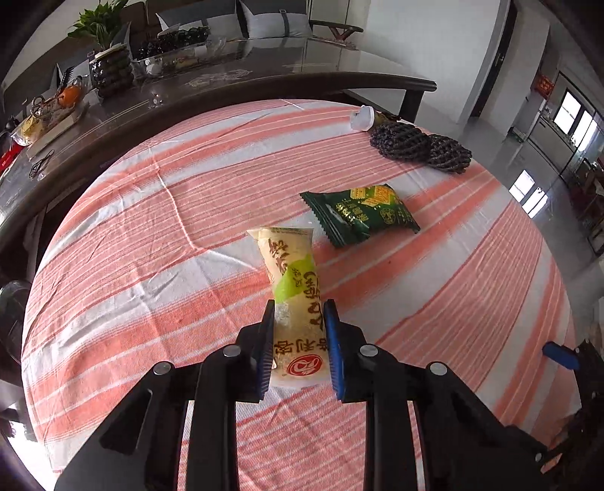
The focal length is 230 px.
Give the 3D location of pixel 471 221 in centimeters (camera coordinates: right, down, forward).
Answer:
(18.0, -3.4, 19.5)

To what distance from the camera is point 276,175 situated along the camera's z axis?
0.20m

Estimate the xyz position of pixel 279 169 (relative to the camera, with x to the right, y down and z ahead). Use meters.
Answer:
(-0.020, -0.076, 0.201)

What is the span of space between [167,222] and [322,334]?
14.2cm

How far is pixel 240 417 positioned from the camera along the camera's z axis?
97mm

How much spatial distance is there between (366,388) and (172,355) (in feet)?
0.35

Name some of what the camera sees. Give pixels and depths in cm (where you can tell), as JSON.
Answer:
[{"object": "green snack wrapper", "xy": [361, 215], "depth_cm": 15.8}, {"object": "plant pot", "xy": [110, 71]}, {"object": "orange-and-white striped cloth", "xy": [151, 265], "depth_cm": 13.9}, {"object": "yellow snack wrapper", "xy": [291, 271], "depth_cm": 11.6}, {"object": "dark glass-topped table", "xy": [265, 71]}]

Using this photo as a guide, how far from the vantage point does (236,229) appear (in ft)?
0.53

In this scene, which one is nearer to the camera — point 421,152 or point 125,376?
point 125,376

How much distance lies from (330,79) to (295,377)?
0.45m

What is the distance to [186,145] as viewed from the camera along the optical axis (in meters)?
0.22

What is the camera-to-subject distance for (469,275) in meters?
0.16

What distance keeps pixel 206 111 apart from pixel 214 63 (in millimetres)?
248

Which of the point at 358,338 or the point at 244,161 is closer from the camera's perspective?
the point at 358,338

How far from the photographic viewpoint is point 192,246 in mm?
150

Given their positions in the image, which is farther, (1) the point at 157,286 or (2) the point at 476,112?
(2) the point at 476,112

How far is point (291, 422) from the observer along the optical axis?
0.10 meters

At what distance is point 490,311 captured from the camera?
0.14m
